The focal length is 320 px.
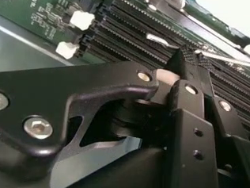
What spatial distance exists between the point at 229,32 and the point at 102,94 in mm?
93

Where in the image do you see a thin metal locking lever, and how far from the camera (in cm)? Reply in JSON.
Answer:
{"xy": [230, 60], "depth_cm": 17.2}

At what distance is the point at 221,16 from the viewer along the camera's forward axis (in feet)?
0.49

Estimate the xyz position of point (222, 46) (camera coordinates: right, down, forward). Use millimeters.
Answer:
(53, -26, 166)

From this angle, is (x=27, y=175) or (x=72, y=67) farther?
(x=72, y=67)

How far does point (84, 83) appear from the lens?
0.309ft

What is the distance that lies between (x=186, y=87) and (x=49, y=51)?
95 mm

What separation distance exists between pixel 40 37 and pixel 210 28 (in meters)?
0.10

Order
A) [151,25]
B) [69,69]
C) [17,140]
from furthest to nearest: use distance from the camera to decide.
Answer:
[151,25], [69,69], [17,140]

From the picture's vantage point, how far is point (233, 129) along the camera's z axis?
0.350ft

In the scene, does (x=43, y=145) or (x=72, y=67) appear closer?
(x=43, y=145)

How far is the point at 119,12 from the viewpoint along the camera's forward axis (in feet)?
0.53

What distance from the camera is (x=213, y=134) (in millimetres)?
93

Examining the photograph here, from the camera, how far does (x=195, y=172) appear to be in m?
0.07

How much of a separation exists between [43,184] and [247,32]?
0.12 meters

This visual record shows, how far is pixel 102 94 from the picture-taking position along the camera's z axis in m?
0.10

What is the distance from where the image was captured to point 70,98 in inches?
3.39

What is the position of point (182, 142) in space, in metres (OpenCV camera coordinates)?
(0.015, 0.013, 0.083)
